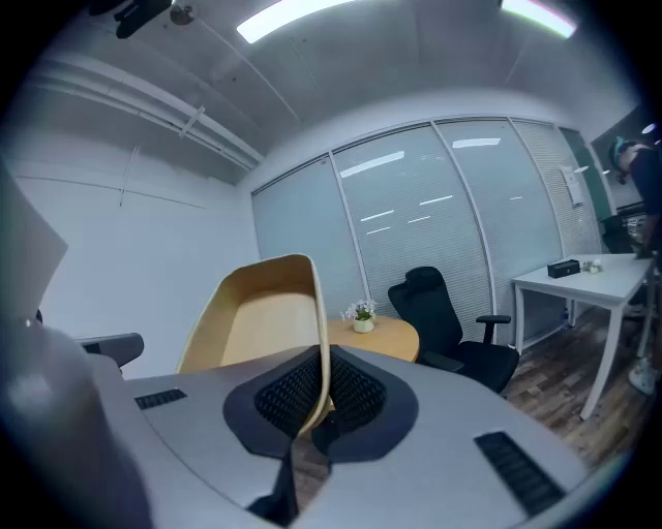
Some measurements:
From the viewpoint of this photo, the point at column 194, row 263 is 107.7 cm away.
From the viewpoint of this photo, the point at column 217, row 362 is 12.7 cm away.
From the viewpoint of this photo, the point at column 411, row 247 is 117.9 cm away.
